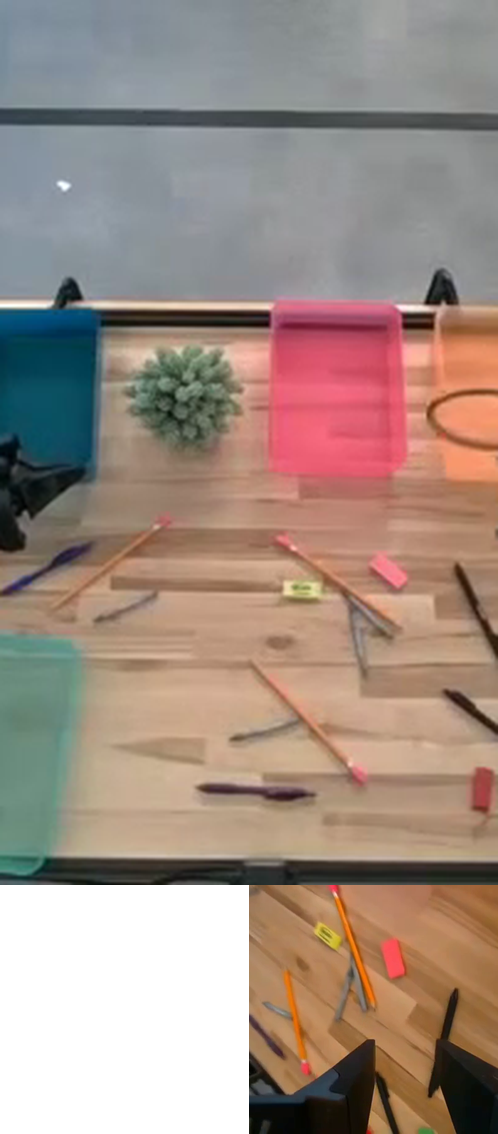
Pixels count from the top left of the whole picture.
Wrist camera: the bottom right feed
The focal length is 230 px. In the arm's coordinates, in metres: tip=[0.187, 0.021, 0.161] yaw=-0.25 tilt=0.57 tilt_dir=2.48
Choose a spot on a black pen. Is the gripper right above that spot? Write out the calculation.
Black pen: at (446, 1020)
Where the gripper would land: (473, 1007)
Error right in the picture ≈ -0.030 m
Error up in the picture ≈ -0.017 m
Picture right, in the arm's axes = (cos(yaw), sin(yaw)) = (cos(-0.25), sin(-0.25)) = (0.969, -0.247)
Picture up, in the arm's axes = (-sin(yaw), cos(yaw)) = (0.247, 0.969)
Move = error right × picture right + error up × picture up = -0.030 × (0.969, -0.247) + (-0.017) × (0.247, 0.969) = (-0.033, -0.009) m
Goal = tip + move = (0.187, 0.021) + (-0.033, -0.009) = (0.154, 0.012) m
Distance to move = √((-0.033)² + (-0.009)²) = 0.034 m
Lined up (within 0.02 m)? 0.034 ≥ 0.02, so no
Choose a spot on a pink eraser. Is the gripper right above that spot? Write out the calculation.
Pink eraser: at (393, 957)
Where the gripper would land: (473, 1007)
Error right in the picture ≈ -0.101 m
Error up in the picture ≈ 0.061 m
Picture right, in the arm's axes = (cos(yaw), sin(yaw)) = (cos(-0.25), sin(-0.25)) = (0.969, -0.247)
Picture up, in the arm's axes = (-sin(yaw), cos(yaw)) = (0.247, 0.969)
Move = error right × picture right + error up × picture up = -0.101 × (0.969, -0.247) + 0.061 × (0.247, 0.969) = (-0.083, 0.084) m
Goal = tip + move = (0.187, 0.021) + (-0.083, 0.084) = (0.104, 0.105) m
Distance to move = √((-0.083)² + 0.084²) = 0.118 m
Lined up (within 0.02 m)? 0.118 ≥ 0.02, so no
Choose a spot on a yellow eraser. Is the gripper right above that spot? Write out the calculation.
Yellow eraser: at (328, 935)
Where the gripper would land: (473, 1007)
Error right in the picture ≈ -0.211 m
Error up in the picture ≈ 0.099 m
Picture right, in the arm's axes = (cos(yaw), sin(yaw)) = (cos(-0.25), sin(-0.25)) = (0.969, -0.247)
Picture up, in the arm's axes = (-sin(yaw), cos(yaw)) = (0.247, 0.969)
Move = error right × picture right + error up × picture up = -0.211 × (0.969, -0.247) + 0.099 × (0.247, 0.969) = (-0.180, 0.148) m
Goal = tip + move = (0.187, 0.021) + (-0.180, 0.148) = (0.007, 0.169) m
Distance to move = √((-0.180)² + 0.148²) = 0.233 m
Lined up (within 0.02 m)? 0.233 ≥ 0.02, so no
